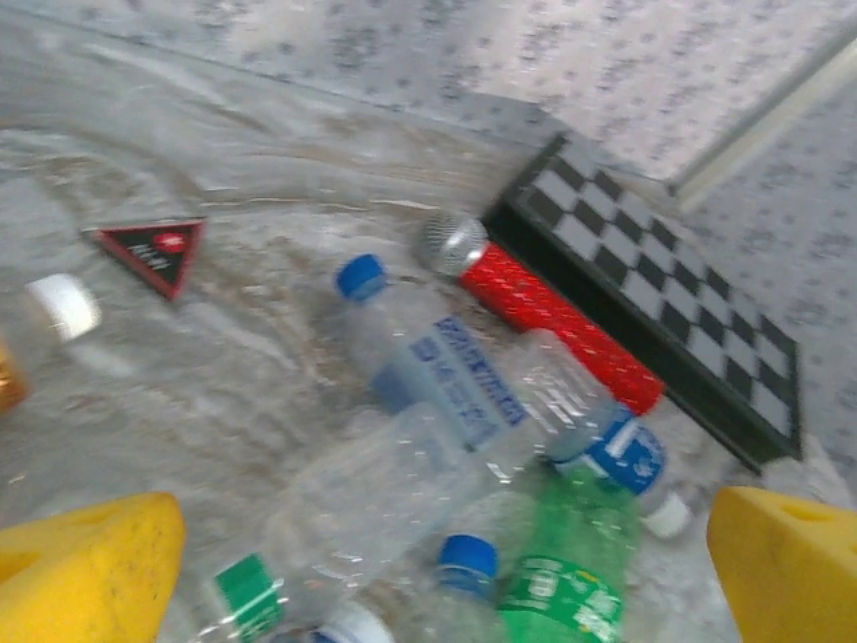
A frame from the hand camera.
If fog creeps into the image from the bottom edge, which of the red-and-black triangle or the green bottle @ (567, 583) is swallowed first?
the green bottle

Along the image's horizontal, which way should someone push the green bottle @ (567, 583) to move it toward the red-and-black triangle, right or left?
left

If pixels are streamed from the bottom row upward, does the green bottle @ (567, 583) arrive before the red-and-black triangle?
yes

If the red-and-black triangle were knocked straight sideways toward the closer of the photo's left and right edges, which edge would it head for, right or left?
left

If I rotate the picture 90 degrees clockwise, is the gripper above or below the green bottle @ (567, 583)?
above

